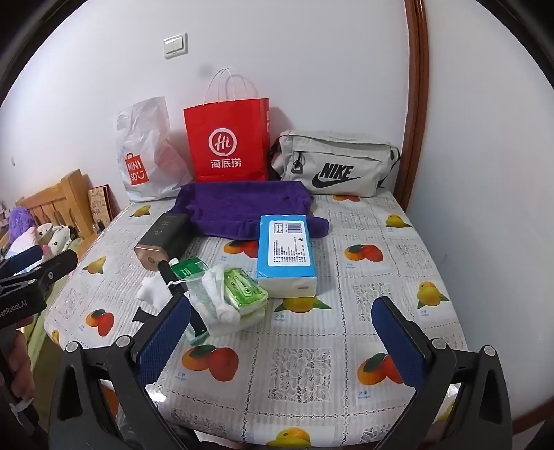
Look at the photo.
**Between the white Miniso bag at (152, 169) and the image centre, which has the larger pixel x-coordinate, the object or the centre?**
The centre

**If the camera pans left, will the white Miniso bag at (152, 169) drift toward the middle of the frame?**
Yes

